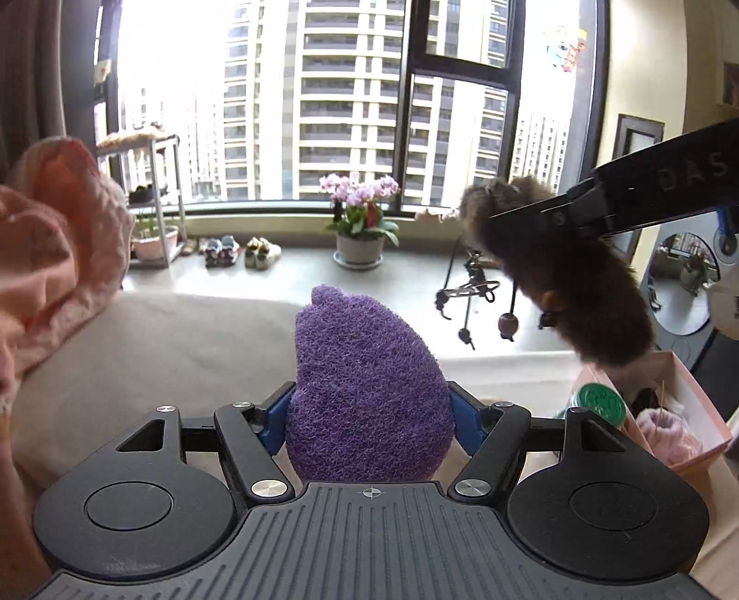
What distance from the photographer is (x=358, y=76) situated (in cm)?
173.5

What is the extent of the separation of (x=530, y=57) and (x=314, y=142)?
1.531 meters

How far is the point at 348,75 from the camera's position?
5.655ft

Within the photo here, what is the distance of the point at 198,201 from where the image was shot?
2.063 meters

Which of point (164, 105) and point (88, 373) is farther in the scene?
point (164, 105)

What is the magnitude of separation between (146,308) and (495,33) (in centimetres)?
232.3

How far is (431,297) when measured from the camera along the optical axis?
1677 mm

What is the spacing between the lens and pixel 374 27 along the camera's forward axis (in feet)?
5.078

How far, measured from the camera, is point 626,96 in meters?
1.445

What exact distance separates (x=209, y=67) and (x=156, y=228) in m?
1.088

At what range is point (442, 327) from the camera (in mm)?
1466

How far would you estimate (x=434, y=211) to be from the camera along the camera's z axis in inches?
83.48

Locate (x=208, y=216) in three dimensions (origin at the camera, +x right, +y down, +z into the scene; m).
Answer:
(-1.065, -0.568, 2.000)

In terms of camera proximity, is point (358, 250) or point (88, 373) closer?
point (88, 373)

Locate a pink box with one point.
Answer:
[670, 416]

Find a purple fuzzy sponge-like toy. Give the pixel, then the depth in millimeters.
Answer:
(365,383), 123 millimeters

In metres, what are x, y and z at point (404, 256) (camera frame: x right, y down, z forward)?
(0.190, -0.284, 2.065)

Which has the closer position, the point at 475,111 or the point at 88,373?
the point at 88,373

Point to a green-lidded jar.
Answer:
(601, 402)

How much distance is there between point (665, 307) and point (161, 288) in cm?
268.5
